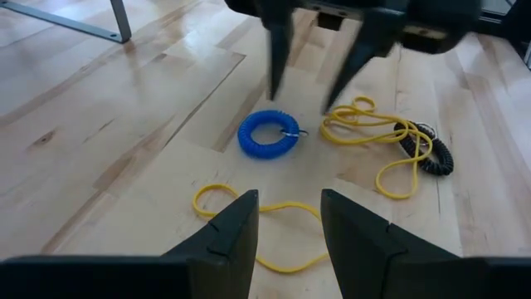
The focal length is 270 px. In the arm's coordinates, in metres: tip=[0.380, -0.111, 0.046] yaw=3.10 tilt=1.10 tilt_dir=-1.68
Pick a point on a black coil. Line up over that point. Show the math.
Black coil: at (440, 169)
Spot straight below the gripper: (271, 260)
Error right in the picture ≈ 0.136 m
Error up in the picture ≈ 0.077 m
Picture right, in the arm's axes = (cos(yaw), sin(yaw)) = (cos(3.10), sin(3.10)) = (-0.999, 0.042)
Picture up, in the arm's axes = (-sin(yaw), cos(yaw)) = (-0.042, -0.999)
Move = error right * picture right + error up * picture up = 0.136 * (-0.999, 0.042) + 0.077 * (-0.042, -0.999) = (-0.139, -0.071) m
Target = tip + move = (0.380, -0.111) + (-0.139, -0.071) = (0.241, -0.182) m
Distance to move = sqrt((-0.139)^2 + (-0.071)^2) = 0.156 m
Lined up before the move (within 0.02 m)? 0.156 >= 0.02, so no
